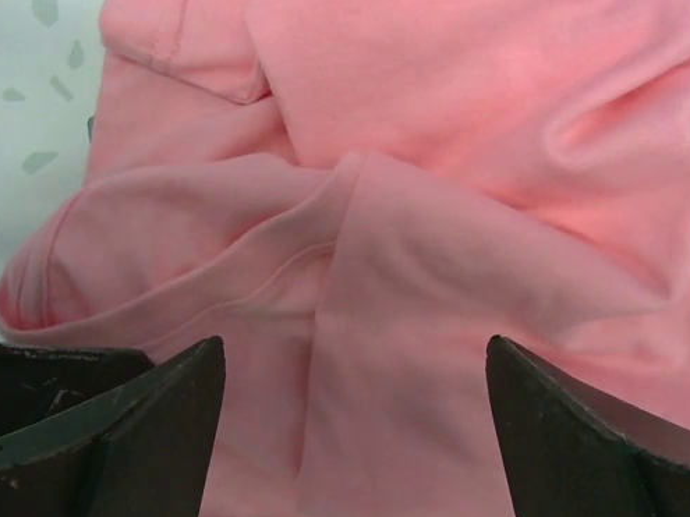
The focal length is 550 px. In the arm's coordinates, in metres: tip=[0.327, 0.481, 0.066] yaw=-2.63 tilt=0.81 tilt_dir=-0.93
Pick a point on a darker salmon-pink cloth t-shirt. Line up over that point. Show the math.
Darker salmon-pink cloth t-shirt: pixel (378, 158)
Where the gripper would land: (368, 332)
Offset right in the picture ≈ 0.006 m
Offset up in the picture ≈ 0.053 m
Picture right, in the arm's axes = (cos(yaw), sin(yaw)) = (cos(-2.63), sin(-2.63)) = (-0.872, -0.490)
Picture up, in the arm's axes = (-sin(yaw), cos(yaw)) = (0.490, -0.872)
Move = offset right × picture right + offset up × picture up = 0.006 × (-0.872, -0.490) + 0.053 × (0.490, -0.872) = (0.021, -0.049) m
Target = tip + move = (0.327, 0.481) + (0.021, -0.049) = (0.348, 0.432) m
Length of the move = √(0.021² + (-0.049)²) = 0.053 m
Already lined up (within 0.02 m)? 0.053 ≥ 0.02, so no
